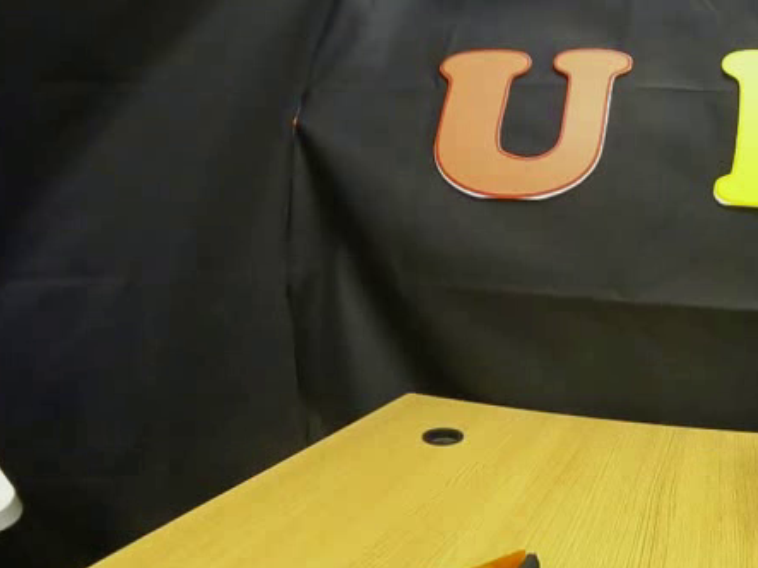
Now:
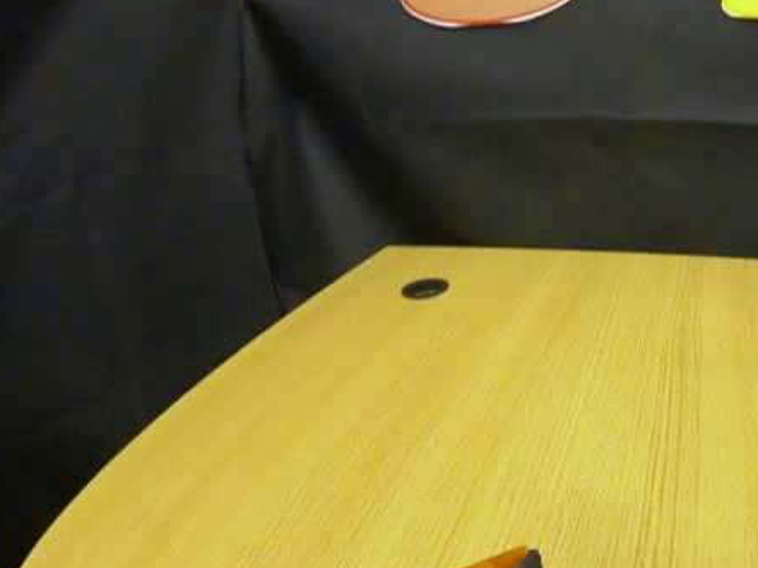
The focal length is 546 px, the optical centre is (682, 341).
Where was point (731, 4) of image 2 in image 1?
[722, 192]
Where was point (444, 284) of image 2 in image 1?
[459, 435]
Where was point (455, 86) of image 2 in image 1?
[481, 254]
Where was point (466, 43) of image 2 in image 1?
[491, 215]
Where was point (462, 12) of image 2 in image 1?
[489, 184]
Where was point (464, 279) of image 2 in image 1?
[477, 432]
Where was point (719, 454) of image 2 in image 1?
out of view
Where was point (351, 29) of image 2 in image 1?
[390, 183]
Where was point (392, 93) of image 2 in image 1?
[425, 252]
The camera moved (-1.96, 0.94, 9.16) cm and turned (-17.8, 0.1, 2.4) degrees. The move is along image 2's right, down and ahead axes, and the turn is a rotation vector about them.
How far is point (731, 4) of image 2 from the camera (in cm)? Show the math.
In image 1: (722, 192)
Lens distortion: too large to triangulate
Depth by eye ≈ 53.4 cm
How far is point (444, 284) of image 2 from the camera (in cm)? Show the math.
In image 1: (459, 435)
Lens distortion: too large to triangulate
Depth by eye ≈ 54.0 cm
